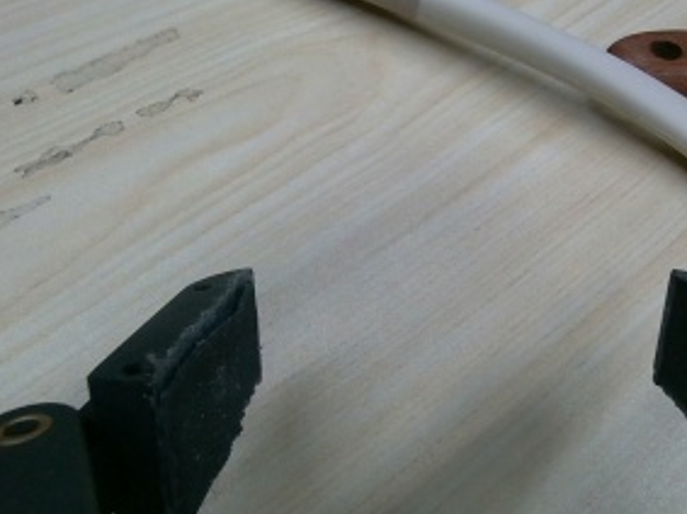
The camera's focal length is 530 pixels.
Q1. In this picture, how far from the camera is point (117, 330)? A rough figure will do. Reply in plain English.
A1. 13cm from the camera.

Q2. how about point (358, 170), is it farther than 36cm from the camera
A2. no

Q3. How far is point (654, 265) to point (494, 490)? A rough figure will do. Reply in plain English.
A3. About 7cm.

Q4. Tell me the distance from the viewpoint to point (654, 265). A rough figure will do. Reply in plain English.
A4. 13cm from the camera.

